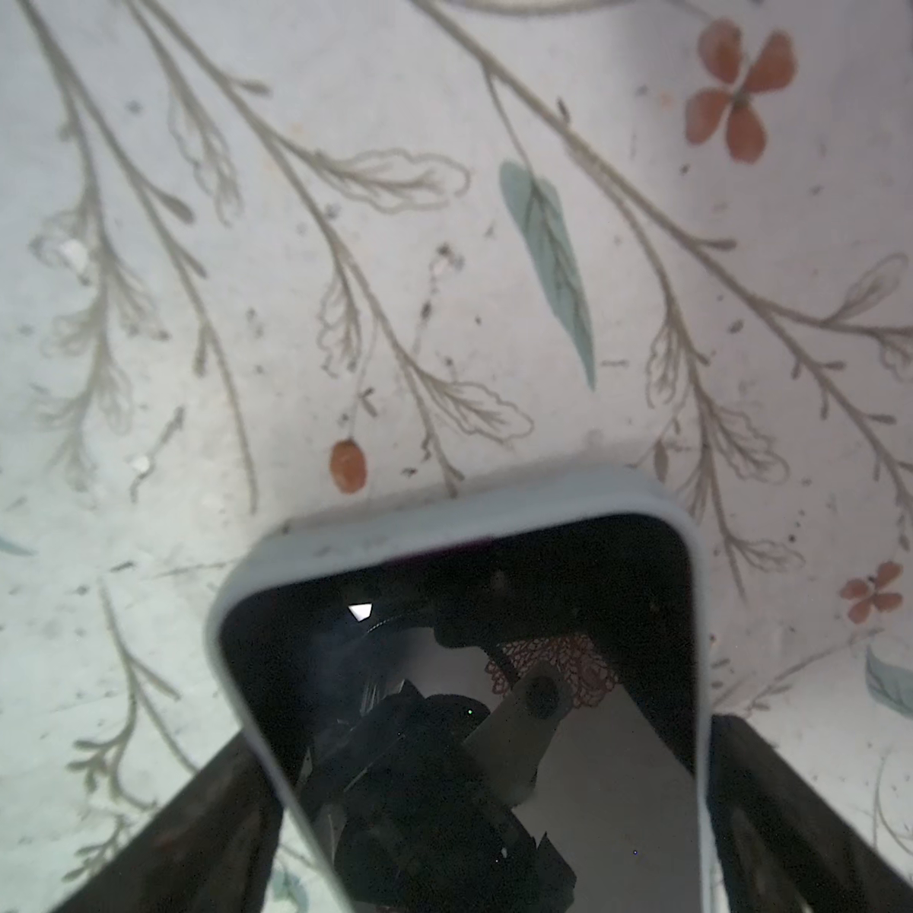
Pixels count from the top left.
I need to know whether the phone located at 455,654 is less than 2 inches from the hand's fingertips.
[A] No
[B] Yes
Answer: B
